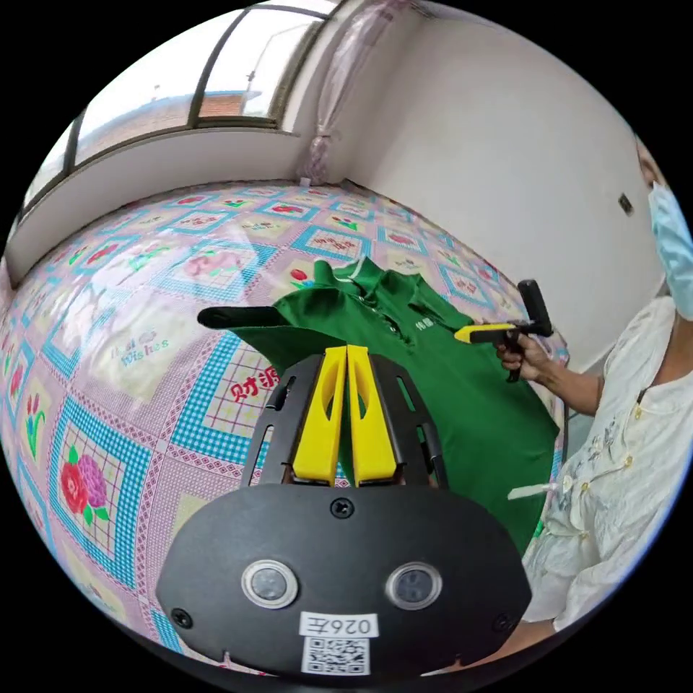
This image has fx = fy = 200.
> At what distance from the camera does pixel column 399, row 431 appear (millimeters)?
75
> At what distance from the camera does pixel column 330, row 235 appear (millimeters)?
639
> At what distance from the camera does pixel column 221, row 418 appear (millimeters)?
234
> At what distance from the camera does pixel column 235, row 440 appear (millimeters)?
223
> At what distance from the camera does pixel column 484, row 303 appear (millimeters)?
667
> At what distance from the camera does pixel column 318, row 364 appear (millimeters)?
106
